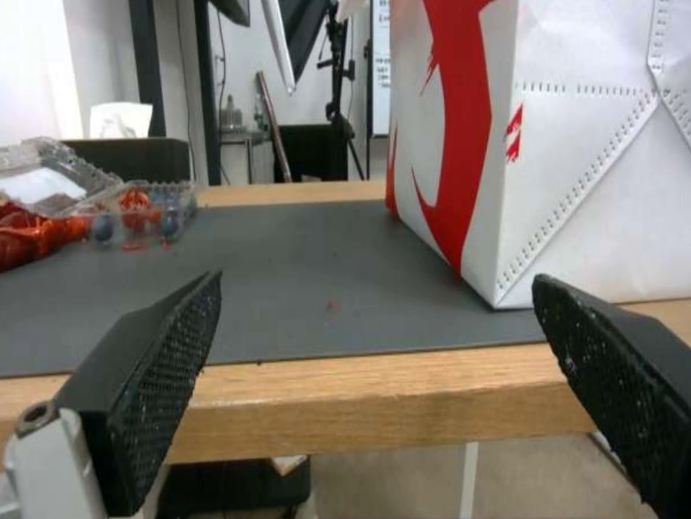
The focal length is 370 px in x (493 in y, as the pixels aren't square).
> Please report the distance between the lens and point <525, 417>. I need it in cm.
17.1 centimetres
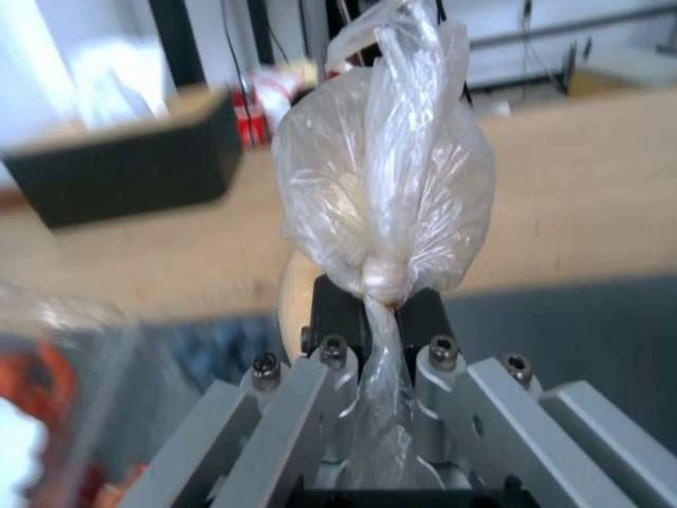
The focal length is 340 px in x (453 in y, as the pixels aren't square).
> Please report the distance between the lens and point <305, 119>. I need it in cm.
12.7 centimetres
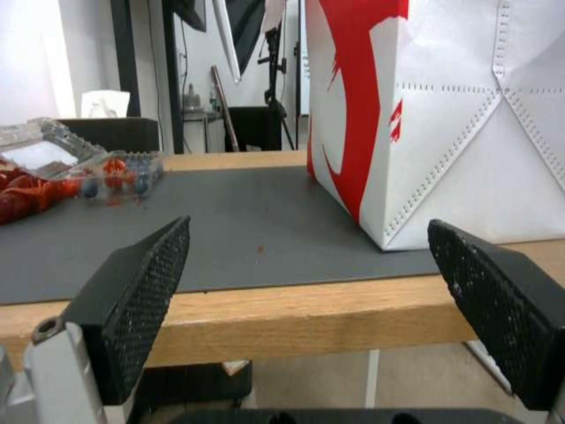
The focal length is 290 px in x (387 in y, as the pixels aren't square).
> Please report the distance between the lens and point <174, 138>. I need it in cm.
140.5 centimetres
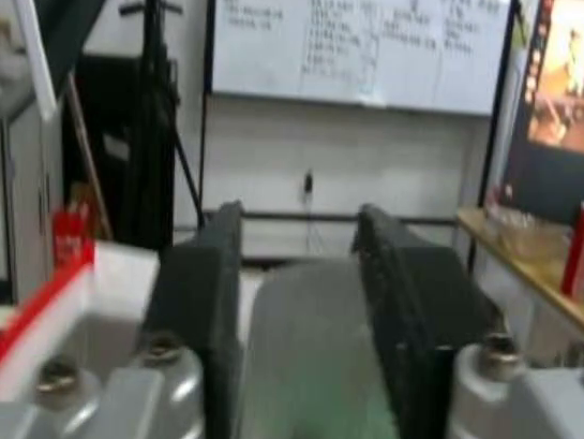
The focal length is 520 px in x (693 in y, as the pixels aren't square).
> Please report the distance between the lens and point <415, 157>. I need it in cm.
288.7 centimetres
